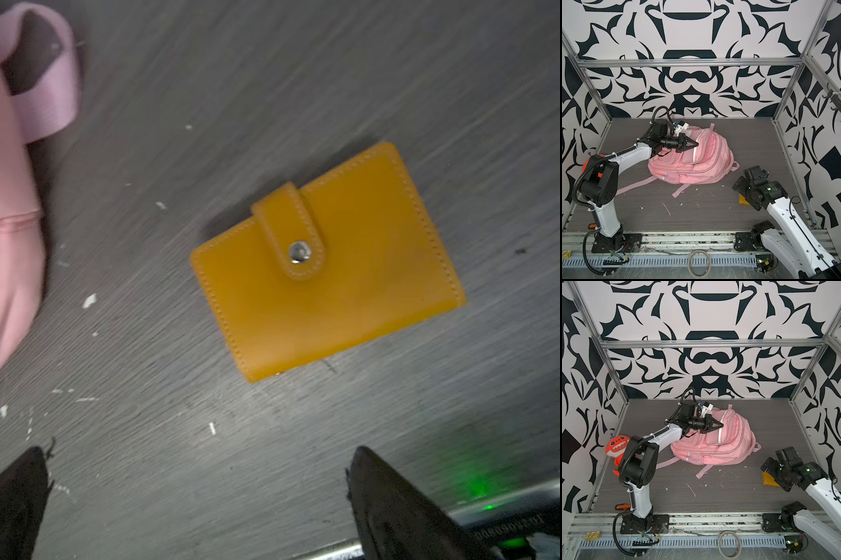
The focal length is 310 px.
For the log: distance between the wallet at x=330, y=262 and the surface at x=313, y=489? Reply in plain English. Straight-line distance, the wallet at x=330, y=262 to the surface at x=313, y=489: 13.3 centimetres.
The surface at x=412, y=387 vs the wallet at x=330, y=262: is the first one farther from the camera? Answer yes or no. Yes
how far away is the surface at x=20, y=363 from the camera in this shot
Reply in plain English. The surface at x=20, y=363 lies at roughly 20.6 centimetres from the camera.
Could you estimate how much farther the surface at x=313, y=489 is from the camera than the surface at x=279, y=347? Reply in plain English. Compared with the surface at x=279, y=347, the surface at x=313, y=489 is farther from the lens by 3.8 centimetres.
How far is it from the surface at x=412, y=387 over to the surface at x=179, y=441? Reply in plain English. Measured in 3D, the distance from the surface at x=412, y=387 to the surface at x=179, y=441 is 14.3 centimetres.
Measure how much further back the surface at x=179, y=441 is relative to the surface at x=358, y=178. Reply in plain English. The offset in depth of the surface at x=179, y=441 relative to the surface at x=358, y=178 is 5.8 centimetres.
